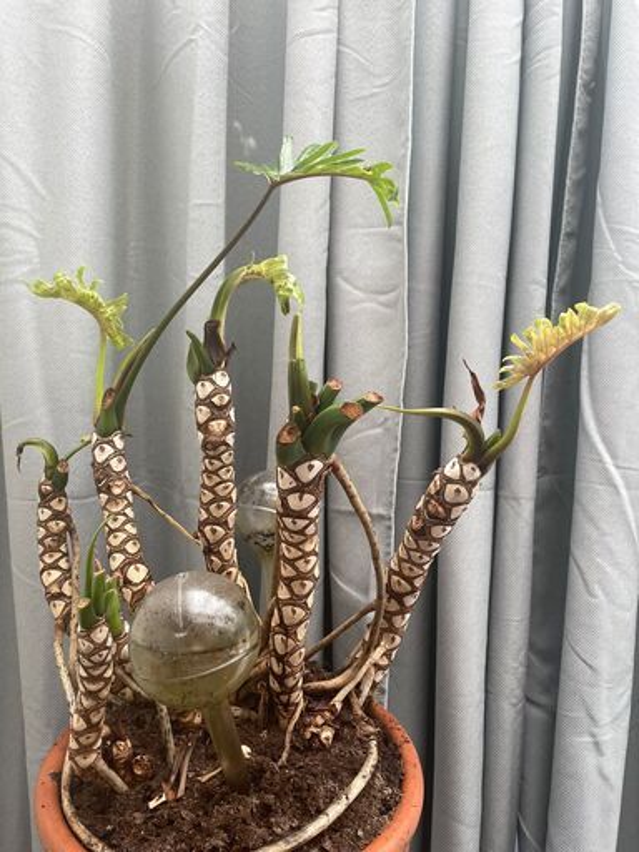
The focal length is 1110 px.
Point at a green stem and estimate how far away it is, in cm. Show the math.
Position in the image: (155, 335)
Endpoints: (99, 431), (272, 185)
Span in the image = √((272 − 99)² + (431 − 185)²) = 301 px
Actual span ≈ 23.8 cm
Depth = focal length × actual span ÷ span in the image = 1110 × 23.8 ÷ 301 = 87.8 cm
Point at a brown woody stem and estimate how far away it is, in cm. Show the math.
Position in the image: (380, 589)
Endpoints: (343, 465), (355, 681)
Span in the image = √((355 − 343)² + (681 − 465)²) = 216 px
Actual span ≈ 17.9 cm
Depth = focal length × actual span ÷ span in the image = 1110 × 17.9 ÷ 216 = 92.0 cm
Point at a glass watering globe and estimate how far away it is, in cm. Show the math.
Position in the image: (198, 654)
Endpoints: (178, 574), (233, 787)
Span in the image = √((233 − 178)² + (787 − 574)²) = 220 px
Actual span ≈ 14.2 cm
Depth = focal length × actual span ÷ span in the image = 1110 × 14.2 ÷ 220 = 71.6 cm
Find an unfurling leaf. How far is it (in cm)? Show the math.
Position in the image: (328, 168)
Endpoints: (237, 162), (395, 183)
Span in the image = √((395 − 237)² + (183 − 162)²) = 159 px
Actual span ≈ 11.3 cm
Depth = focal length × actual span ÷ span in the image = 1110 × 11.3 ÷ 159 = 78.9 cm
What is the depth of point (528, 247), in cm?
104.8
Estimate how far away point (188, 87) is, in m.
1.04
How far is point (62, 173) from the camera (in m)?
1.03
